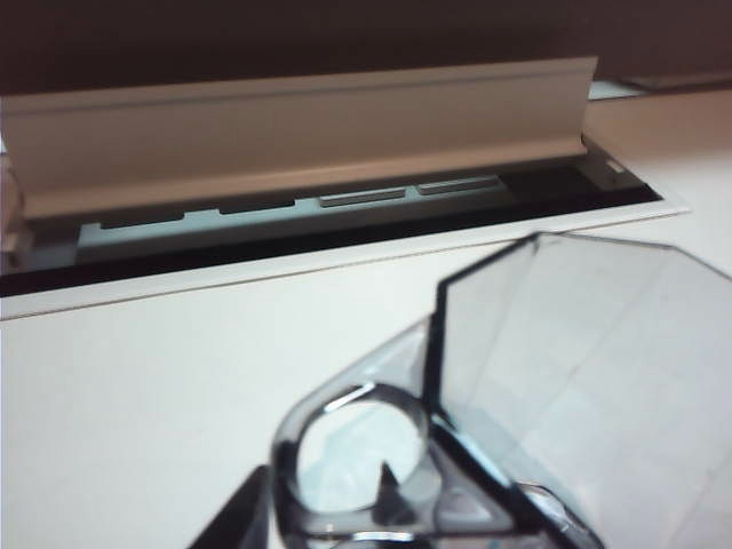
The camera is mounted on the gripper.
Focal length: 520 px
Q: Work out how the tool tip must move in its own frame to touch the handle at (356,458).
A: 2 mm right, 69 mm down and 68 mm forward
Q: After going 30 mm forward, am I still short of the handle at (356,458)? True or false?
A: true
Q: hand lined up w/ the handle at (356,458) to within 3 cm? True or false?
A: false
